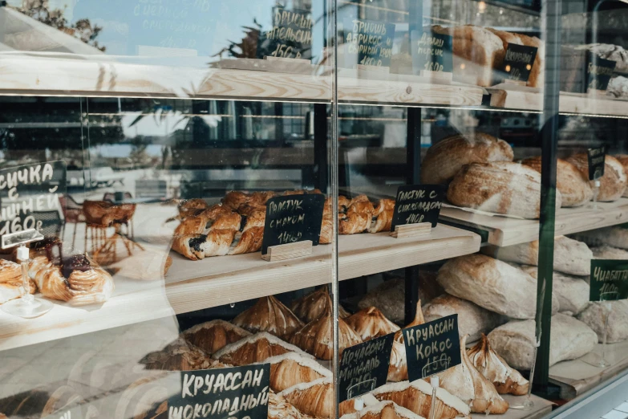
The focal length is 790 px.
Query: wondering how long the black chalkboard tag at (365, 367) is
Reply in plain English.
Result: About 0.125 m.
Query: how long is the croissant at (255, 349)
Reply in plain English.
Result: Around 0.143 m long.
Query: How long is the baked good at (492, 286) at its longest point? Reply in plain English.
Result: I make the baked good at (492, 286) about 0.218 m.
